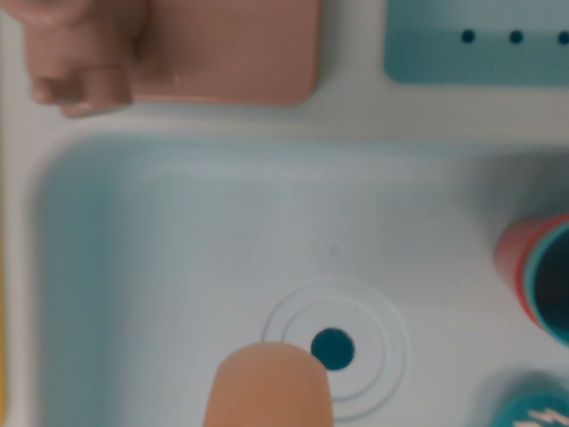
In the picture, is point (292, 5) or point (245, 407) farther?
point (292, 5)

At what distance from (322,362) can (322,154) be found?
85 millimetres

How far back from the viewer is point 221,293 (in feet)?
0.923

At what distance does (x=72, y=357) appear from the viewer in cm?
25.3

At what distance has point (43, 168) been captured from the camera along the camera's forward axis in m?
0.220

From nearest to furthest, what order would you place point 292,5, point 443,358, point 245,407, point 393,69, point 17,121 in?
point 245,407 < point 292,5 < point 17,121 < point 393,69 < point 443,358

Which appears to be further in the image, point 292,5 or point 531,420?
point 531,420

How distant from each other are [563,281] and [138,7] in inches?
7.01

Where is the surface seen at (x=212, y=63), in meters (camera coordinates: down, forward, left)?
(-0.042, 0.195, 0.020)

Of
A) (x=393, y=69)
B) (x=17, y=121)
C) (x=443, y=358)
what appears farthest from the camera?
(x=443, y=358)

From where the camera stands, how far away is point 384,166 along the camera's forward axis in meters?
0.272

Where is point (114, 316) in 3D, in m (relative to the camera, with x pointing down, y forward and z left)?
(0.043, 0.282, 0.070)

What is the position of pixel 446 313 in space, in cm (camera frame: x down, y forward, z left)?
(4.0, 27.5, -6.4)

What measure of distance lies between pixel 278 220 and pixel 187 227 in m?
0.037

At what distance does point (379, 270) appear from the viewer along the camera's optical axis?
27.6 centimetres

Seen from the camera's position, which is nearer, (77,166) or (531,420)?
(77,166)

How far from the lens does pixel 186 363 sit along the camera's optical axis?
28.5 cm

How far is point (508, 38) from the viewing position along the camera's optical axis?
0.804ft

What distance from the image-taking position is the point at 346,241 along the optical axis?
0.276 m

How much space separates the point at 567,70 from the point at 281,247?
0.399 ft

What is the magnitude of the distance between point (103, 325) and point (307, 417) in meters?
0.160

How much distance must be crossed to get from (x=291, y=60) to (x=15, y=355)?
0.429ft

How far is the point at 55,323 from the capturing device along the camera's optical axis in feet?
0.782
